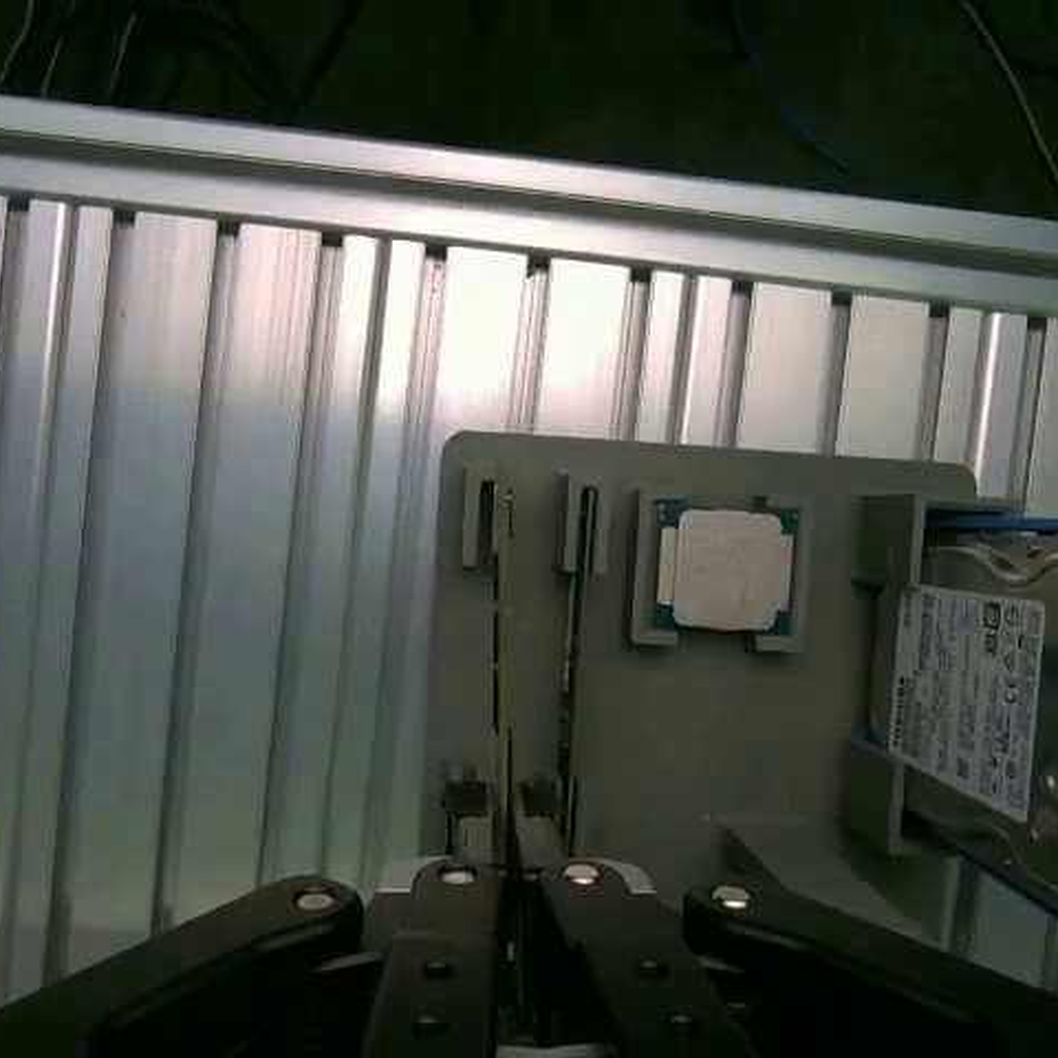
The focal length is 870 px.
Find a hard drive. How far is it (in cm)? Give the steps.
Pixel: (990, 706)
Endpoints: (1019, 534), (1019, 889)
Size in the image = 889 - 534 = 355 px
Actual size ~ 10.0 cm
Distance = focal length * actual size / size in the image = 870 * 10.0 / 355 = 24.5 cm
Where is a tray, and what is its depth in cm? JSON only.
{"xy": [726, 750], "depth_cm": 32.5}
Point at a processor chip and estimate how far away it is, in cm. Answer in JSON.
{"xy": [730, 571], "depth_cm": 31.2}
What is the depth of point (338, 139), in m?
0.324
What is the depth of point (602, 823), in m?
0.323
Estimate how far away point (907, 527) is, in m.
0.293
